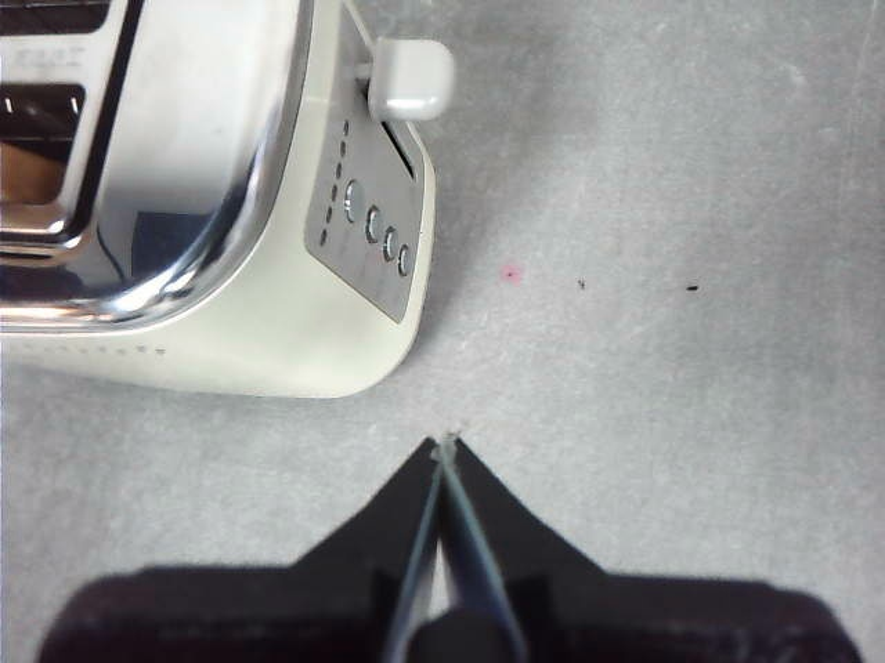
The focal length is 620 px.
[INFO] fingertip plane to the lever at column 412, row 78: 11.3 centimetres
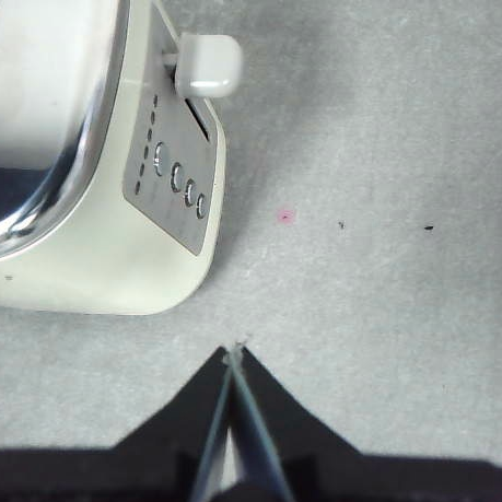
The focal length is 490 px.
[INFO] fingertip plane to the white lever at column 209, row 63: 11.3 centimetres
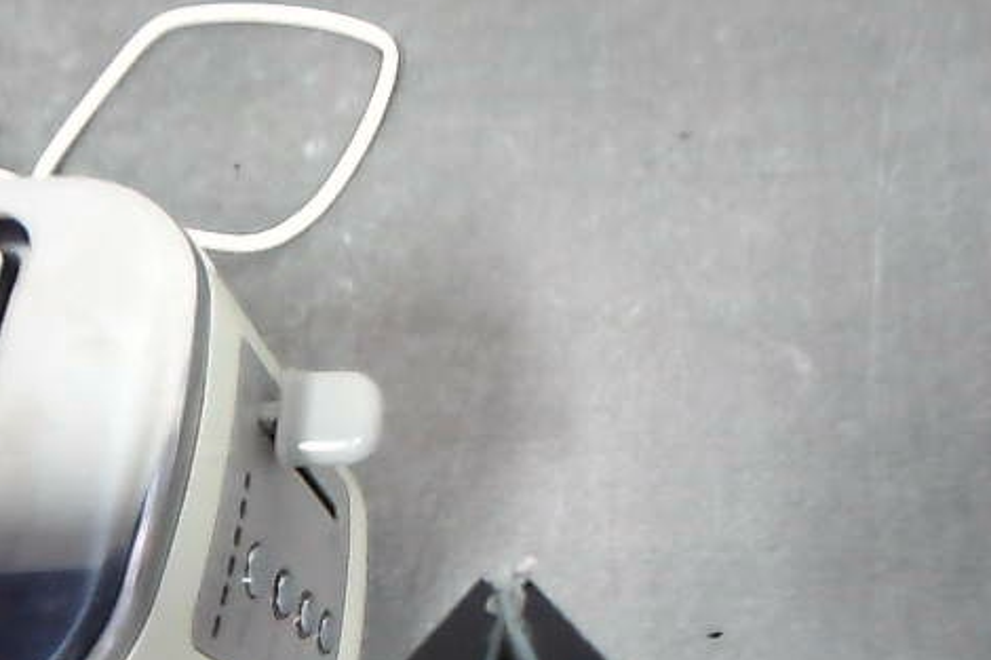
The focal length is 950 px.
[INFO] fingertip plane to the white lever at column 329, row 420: 12.8 centimetres
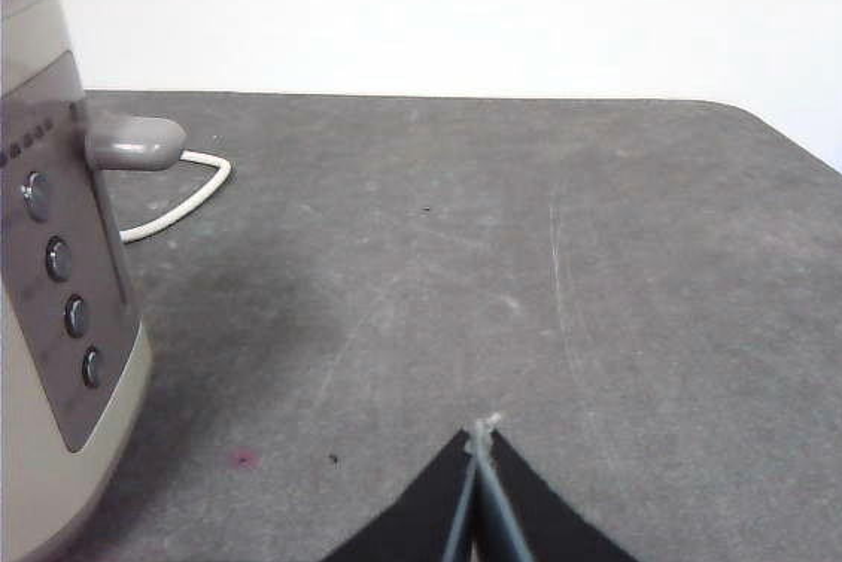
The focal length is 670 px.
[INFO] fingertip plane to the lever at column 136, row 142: 11.4 centimetres
